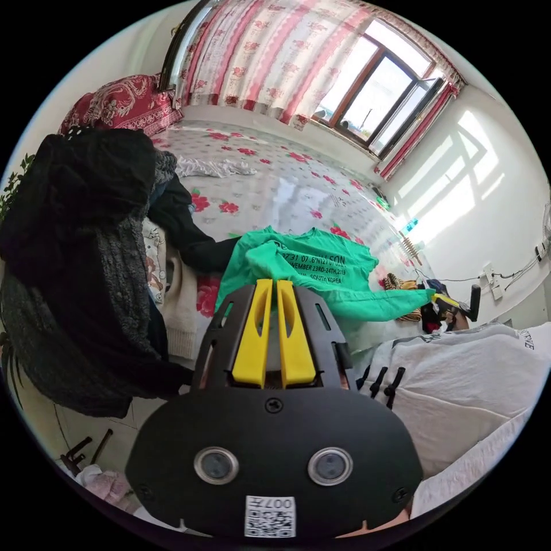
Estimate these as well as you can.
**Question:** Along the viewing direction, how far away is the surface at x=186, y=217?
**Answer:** 16.5 in.

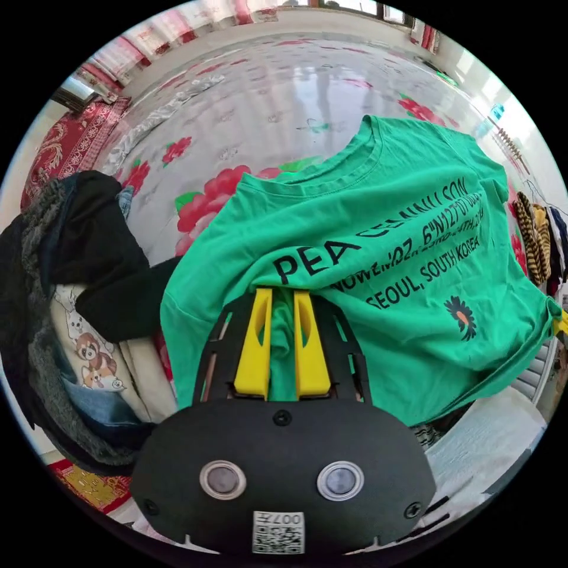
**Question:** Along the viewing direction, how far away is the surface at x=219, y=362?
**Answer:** 2.7 in.

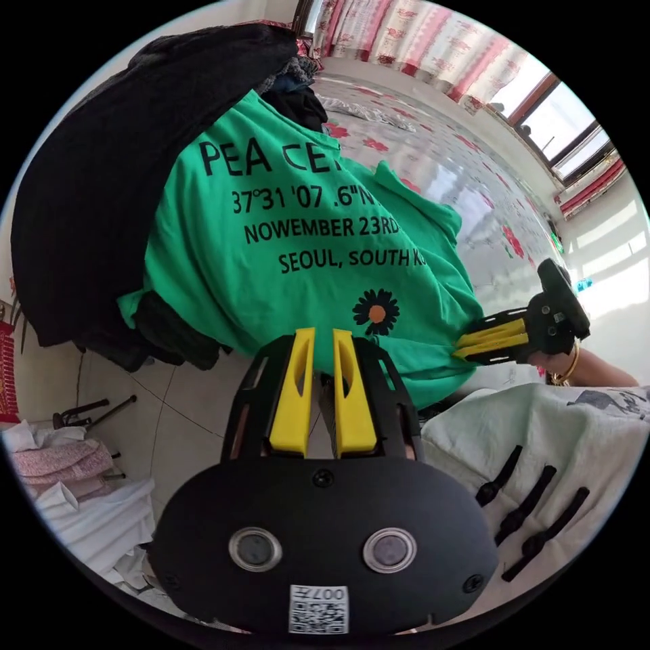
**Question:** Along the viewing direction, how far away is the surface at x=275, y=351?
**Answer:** 3.9 in.

